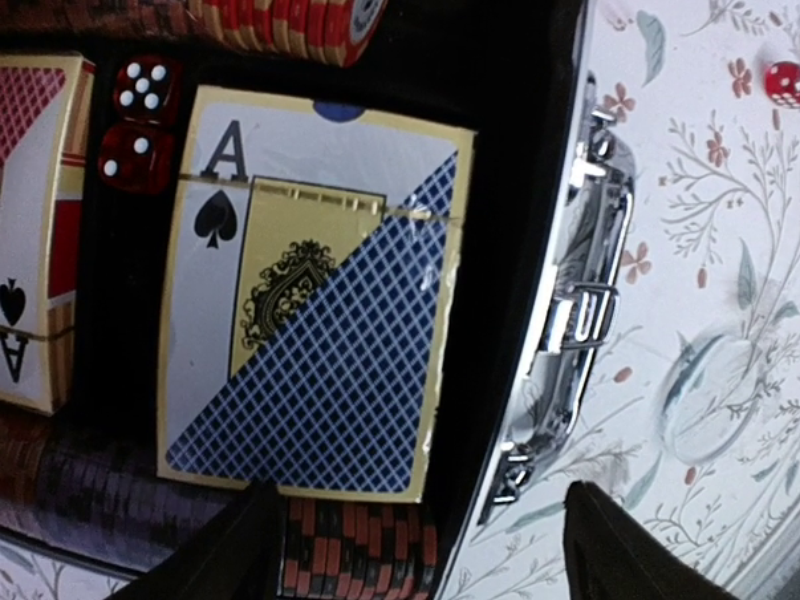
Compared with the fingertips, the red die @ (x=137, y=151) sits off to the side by 6.7 centimeters to the left.
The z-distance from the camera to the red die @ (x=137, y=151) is 8.9 centimeters.
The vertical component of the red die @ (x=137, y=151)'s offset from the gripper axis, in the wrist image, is 7.5 centimeters up.
